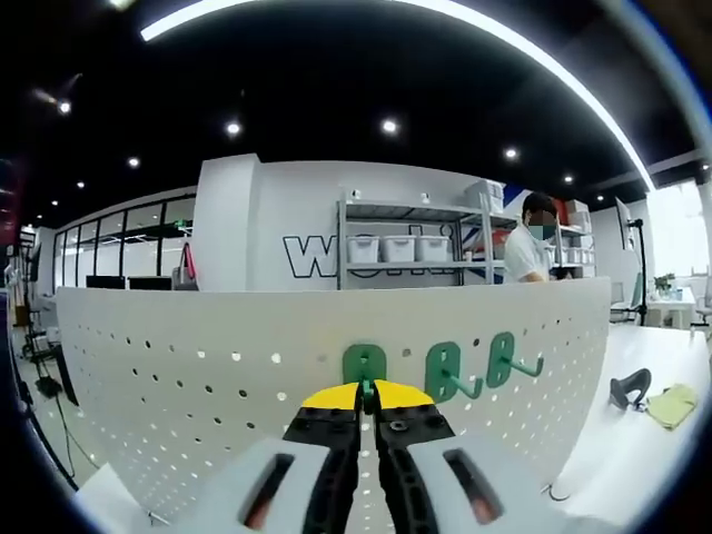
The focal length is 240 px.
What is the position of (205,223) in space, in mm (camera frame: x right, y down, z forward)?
(-1687, -533, 2092)

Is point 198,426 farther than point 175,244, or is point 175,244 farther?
point 175,244

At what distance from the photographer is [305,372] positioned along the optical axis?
4.96 inches

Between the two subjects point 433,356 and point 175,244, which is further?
point 175,244

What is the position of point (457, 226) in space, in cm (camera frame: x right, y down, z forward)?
(123.2, -59.1, 280.6)

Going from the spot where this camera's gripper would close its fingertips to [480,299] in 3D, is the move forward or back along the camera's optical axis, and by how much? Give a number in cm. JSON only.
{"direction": "forward", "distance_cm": 1.9}

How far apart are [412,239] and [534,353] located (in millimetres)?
2052

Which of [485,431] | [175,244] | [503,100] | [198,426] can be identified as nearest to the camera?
[198,426]

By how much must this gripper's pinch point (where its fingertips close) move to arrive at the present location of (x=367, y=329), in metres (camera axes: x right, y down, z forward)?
(0.006, -0.018, 0.008)

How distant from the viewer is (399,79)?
5.420ft

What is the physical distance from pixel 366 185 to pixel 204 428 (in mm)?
2819

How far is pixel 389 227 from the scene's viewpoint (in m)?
2.686

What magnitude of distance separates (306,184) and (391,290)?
272.1 centimetres

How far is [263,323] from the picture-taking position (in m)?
0.124

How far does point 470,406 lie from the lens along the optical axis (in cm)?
14.2

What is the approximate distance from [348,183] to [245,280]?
160.3cm

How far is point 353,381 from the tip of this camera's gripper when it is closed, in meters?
0.014

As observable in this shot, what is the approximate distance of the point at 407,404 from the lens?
0.081 meters

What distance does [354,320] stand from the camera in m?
0.131

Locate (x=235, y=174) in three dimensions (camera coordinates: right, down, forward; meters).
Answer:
(-1.408, -1.095, 2.184)

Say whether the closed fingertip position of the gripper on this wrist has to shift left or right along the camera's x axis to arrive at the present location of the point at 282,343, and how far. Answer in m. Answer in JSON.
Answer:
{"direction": "left", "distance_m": 0.043}

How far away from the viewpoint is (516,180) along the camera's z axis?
3141 mm

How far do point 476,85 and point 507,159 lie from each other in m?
1.582

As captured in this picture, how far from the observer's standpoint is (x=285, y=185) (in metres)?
2.520

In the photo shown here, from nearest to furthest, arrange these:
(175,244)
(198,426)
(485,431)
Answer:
(198,426)
(485,431)
(175,244)

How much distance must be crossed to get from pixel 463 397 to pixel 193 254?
2696 millimetres

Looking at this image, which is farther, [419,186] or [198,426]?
[419,186]
